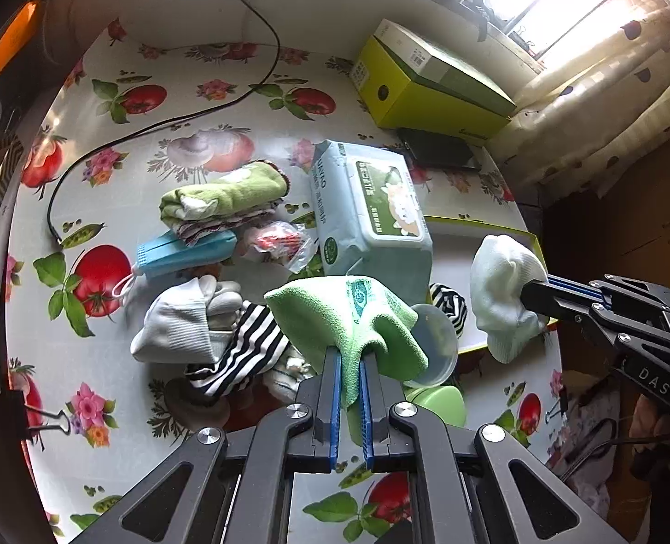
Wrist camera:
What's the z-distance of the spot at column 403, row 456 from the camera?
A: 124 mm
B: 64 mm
B
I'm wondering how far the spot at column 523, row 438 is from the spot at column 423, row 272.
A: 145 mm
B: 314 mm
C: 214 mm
B
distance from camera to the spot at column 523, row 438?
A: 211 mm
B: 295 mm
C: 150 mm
B
